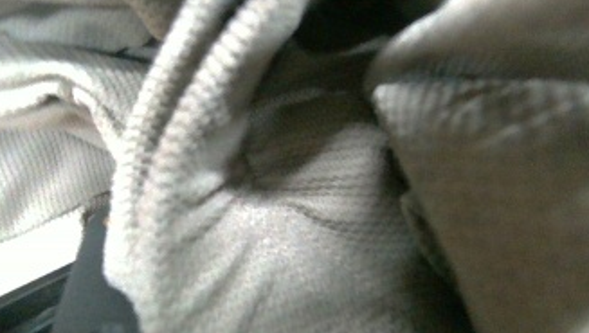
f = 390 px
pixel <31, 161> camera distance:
0.103 metres
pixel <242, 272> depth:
0.066 metres
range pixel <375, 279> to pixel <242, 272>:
0.023 metres
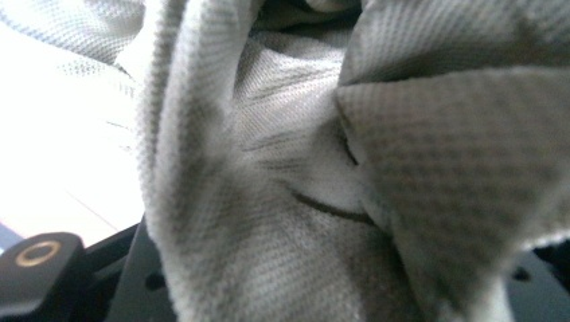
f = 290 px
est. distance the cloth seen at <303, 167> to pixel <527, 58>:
0.054 metres
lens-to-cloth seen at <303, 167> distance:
0.080 metres
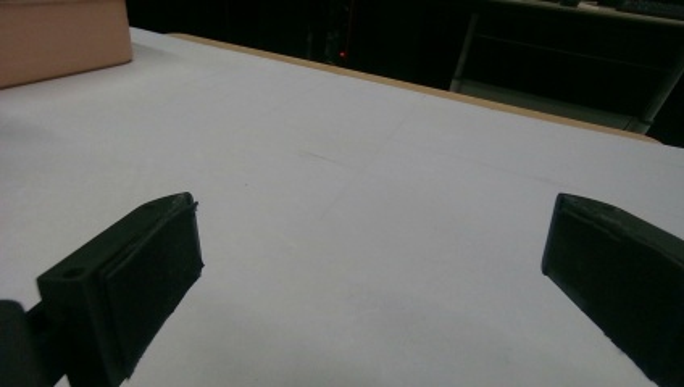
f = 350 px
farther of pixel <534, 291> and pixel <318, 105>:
Pixel <318, 105>
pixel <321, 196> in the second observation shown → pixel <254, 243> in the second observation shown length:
0.022 metres
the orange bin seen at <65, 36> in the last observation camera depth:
0.347 metres
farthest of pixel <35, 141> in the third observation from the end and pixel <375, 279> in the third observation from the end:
Pixel <35, 141> in the third observation from the end
